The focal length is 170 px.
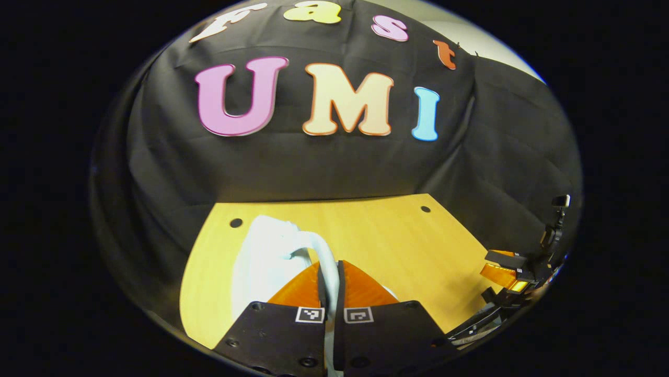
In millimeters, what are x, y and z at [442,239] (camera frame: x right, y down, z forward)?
(440, 221, 548)

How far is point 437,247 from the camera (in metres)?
0.511

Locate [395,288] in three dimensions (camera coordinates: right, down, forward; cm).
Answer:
(17.3, 31.0, 37.6)

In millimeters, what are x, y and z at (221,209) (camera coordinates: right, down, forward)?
(-480, 89, 595)

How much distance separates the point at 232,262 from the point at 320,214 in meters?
0.382

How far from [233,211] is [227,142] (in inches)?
12.55

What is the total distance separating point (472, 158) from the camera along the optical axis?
2.216ft

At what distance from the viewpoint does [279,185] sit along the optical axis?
0.623 m

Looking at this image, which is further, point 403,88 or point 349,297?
point 403,88

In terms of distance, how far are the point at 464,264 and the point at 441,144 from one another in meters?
0.641

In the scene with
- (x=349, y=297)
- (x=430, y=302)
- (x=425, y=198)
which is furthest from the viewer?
(x=425, y=198)

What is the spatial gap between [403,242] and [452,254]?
0.218m

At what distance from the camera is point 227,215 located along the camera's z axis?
0.569m

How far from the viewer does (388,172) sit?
70.4 cm

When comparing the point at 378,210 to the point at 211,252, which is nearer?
the point at 211,252

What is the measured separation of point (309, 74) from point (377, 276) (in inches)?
28.23

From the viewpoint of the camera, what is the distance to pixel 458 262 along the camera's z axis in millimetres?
438

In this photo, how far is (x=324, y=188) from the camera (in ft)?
2.235

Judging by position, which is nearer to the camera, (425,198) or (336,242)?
(336,242)

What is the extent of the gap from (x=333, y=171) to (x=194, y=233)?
0.652 meters

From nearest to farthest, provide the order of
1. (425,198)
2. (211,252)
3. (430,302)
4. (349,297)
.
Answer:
(349,297) → (430,302) → (211,252) → (425,198)

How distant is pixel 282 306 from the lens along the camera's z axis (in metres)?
0.062

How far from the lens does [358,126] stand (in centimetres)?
55.0
